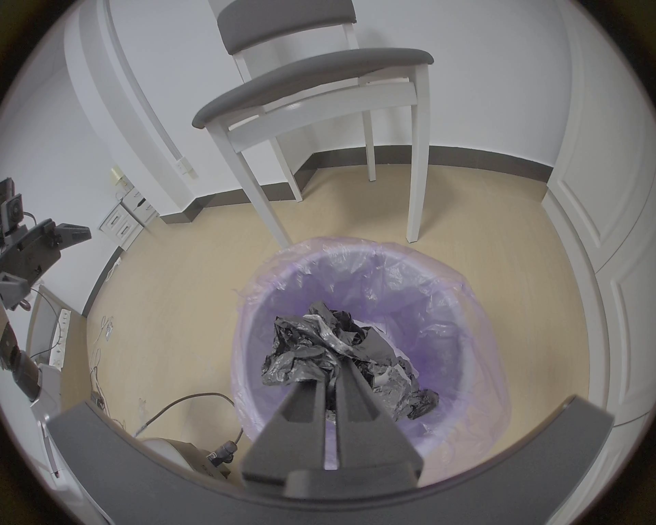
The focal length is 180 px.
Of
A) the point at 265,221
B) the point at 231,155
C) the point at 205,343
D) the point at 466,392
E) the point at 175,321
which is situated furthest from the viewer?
the point at 175,321

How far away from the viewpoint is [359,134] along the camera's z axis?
686 mm

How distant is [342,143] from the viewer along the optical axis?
74.4 centimetres

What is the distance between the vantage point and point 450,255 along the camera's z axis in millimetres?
420

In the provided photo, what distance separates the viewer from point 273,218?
363 mm

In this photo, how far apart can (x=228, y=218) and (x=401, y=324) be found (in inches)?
36.91

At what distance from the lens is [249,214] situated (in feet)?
2.600

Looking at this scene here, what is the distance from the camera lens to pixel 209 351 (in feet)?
1.418

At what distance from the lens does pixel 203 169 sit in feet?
2.485

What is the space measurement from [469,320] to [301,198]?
28.52 inches

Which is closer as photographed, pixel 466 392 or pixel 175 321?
pixel 466 392

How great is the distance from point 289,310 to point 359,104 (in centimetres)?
31.5

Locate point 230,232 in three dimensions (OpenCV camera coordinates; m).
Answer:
(-0.454, -0.143, 0.755)

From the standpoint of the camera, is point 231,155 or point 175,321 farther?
point 175,321

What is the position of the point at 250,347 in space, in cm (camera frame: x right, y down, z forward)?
(-8.2, 9.0, 17.0)

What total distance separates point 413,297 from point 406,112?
30.76 inches

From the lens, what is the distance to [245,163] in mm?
274

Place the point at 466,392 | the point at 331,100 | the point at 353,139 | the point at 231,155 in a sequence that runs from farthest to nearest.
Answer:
the point at 353,139 > the point at 231,155 > the point at 331,100 > the point at 466,392

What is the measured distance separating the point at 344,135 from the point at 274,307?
828 mm

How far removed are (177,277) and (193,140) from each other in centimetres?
66.1

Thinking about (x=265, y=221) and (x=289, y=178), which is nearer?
(x=265, y=221)

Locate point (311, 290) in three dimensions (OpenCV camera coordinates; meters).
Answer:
(-0.021, 0.035, 0.227)

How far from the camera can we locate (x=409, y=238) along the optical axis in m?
0.470
